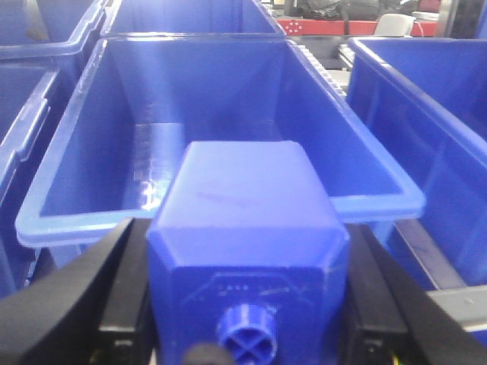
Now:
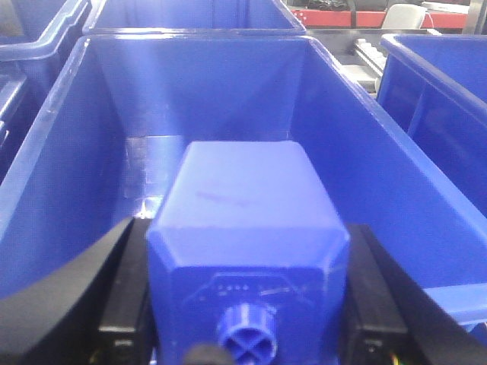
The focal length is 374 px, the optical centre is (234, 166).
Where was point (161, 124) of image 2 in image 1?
[165, 113]
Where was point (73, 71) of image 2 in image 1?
[94, 68]
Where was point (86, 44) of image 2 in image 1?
[104, 45]
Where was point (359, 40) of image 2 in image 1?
[342, 45]
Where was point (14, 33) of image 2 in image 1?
[40, 37]
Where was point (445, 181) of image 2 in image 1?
[372, 141]
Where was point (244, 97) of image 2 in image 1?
[234, 91]
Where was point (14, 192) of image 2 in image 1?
[62, 143]
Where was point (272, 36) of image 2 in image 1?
[257, 40]
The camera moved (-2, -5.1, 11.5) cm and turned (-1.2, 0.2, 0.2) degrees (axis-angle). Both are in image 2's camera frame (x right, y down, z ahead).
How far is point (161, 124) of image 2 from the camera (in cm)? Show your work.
In image 1: (165, 113)
Lens distortion: small
Corrected for the turn = (165, 113) rotated by (1.2, -0.2, -0.2) degrees = (163, 105)
Parallax in y = 105 - 124 = -19 px
Pixels from centre = 105 - 166 = -61 px
Depth = (focal length * move down - pixels from centre * move ahead) / parallax = (374 * (-5.1) - (-61) * 11.5) / (-19) = (-1907.4 - (-701.5)) / (-19) = -1205.9 / (-19) = 63.5 cm
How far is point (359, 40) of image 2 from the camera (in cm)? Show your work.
In image 1: (342, 45)
Lens distortion: small
Corrected for the turn = (342, 45) rotated by (1.2, -0.2, -0.2) degrees = (341, 36)
Parallax in x = 341 - 359 = -18 px
Pixels from centre = 341 - 234 = 107 px
Depth = (focal length * move right - pixels from centre * move ahead) / parallax = (374 * (-2) - 107 * 11.5) / (-18) = (-748 - 1230.5) / (-18) = -1978.5 / (-18) = 109.9 cm
